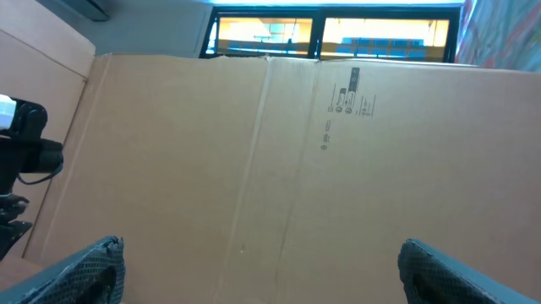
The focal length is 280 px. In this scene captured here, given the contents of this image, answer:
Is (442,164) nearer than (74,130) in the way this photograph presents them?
Yes

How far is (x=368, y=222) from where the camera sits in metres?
0.62

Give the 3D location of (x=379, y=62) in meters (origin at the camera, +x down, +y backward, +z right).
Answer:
(-0.220, -0.680, 0.279)

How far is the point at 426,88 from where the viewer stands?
0.64 meters

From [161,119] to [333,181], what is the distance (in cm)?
56.6

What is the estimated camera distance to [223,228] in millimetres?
725

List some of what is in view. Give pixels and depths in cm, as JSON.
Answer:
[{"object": "cardboard wall", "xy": [297, 169], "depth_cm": 69.5}]

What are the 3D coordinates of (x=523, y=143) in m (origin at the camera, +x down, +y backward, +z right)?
(-0.014, -0.556, 0.523)

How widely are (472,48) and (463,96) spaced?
1205 mm

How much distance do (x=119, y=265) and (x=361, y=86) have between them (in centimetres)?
68.4

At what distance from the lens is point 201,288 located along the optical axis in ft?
2.32

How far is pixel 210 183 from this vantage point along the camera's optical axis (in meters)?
0.76

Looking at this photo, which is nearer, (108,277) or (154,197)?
(108,277)

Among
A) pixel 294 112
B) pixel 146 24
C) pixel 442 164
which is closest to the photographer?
pixel 442 164

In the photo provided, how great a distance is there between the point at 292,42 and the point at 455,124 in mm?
1902

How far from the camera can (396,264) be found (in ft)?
1.92

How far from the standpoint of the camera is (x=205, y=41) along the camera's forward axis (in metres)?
2.56

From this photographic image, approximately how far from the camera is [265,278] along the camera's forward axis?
66.4cm
